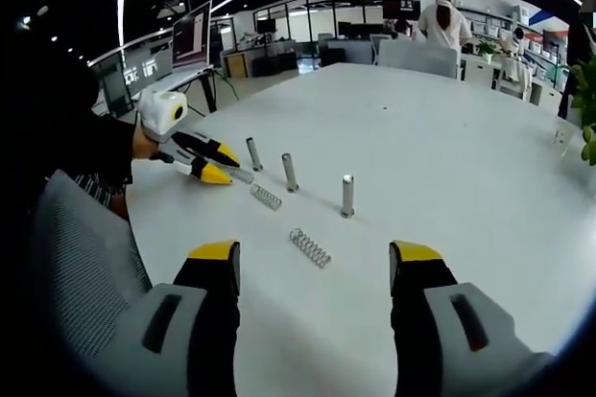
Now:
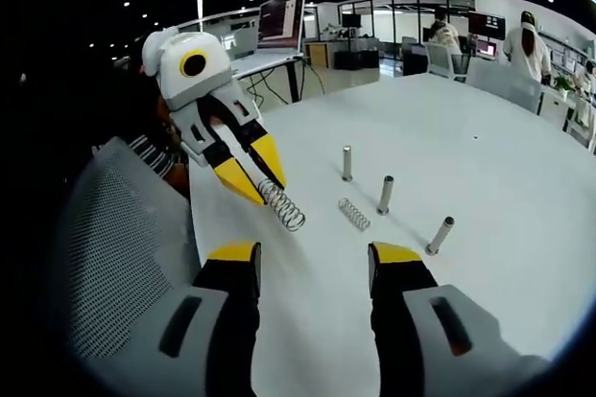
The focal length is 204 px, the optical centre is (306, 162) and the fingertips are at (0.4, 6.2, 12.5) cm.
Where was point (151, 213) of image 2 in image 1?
[100, 237]
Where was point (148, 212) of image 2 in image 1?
[98, 236]
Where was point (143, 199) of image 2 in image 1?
[93, 226]
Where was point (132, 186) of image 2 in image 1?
[83, 214]
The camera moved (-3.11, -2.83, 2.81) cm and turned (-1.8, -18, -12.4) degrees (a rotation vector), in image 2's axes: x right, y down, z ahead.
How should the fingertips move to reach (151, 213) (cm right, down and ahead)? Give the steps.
Match in image 1: (100, 237)
Lens distortion: too large to triangulate
Depth by eye ~ 20.9 cm
Right of the camera ~ -20.9 cm
Down from the camera ~ 6.9 cm
From the fingertips = (right, down, depth) - fingertips = (-20.9, 6.9, 20.9) - (0.4, 6.2, 12.5) = (-21.3, 0.7, 8.4) cm
Between the fingers? no
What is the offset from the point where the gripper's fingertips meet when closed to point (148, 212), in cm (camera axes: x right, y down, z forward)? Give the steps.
Match in image 1: (98, 236)
Lens distortion: too large to triangulate
Depth by eye ~ 20.5 cm
Right of the camera ~ -21.1 cm
Down from the camera ~ 6.7 cm
From the fingertips = (right, down, depth) - fingertips = (-21.1, 6.7, 20.5) - (0.4, 6.2, 12.5) = (-21.5, 0.5, 8.0) cm
Between the fingers? no
